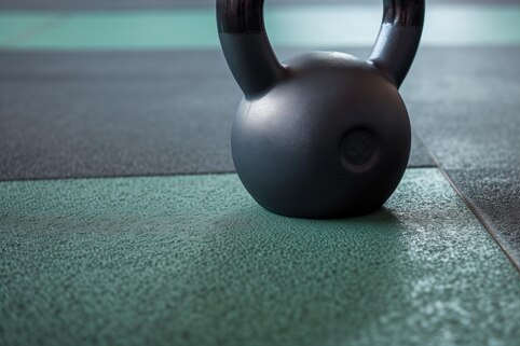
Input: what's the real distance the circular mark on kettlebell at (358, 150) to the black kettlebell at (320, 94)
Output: about 6.0 centimetres
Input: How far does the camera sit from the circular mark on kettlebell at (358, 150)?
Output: about 106.9 centimetres
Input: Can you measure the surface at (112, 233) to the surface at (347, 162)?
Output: about 21.7 centimetres
